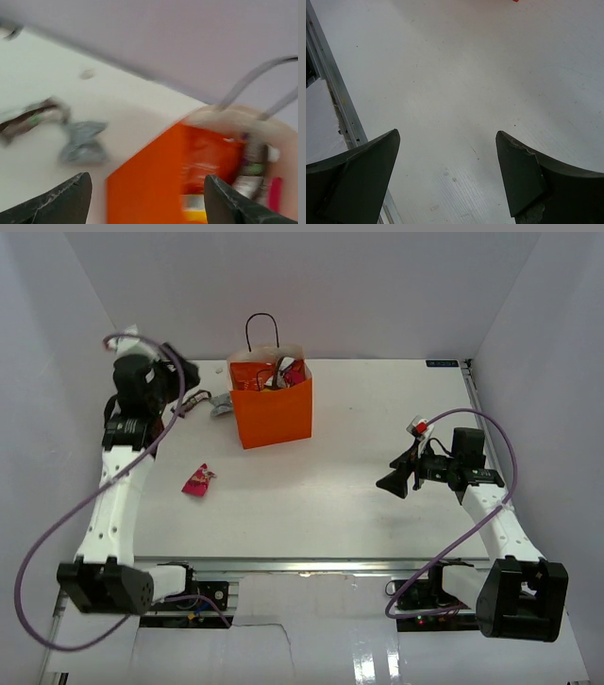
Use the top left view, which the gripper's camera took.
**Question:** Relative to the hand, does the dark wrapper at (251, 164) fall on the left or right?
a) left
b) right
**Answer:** b

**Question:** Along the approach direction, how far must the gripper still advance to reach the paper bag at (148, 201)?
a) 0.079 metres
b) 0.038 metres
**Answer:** a

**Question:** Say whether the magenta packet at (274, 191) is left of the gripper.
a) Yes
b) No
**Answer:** b

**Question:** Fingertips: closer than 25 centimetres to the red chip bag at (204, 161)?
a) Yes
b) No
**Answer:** a

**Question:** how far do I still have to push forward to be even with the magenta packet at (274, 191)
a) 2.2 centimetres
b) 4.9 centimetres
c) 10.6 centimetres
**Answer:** c

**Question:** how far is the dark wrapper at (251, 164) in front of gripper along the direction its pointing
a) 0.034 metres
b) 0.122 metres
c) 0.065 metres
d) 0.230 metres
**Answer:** b

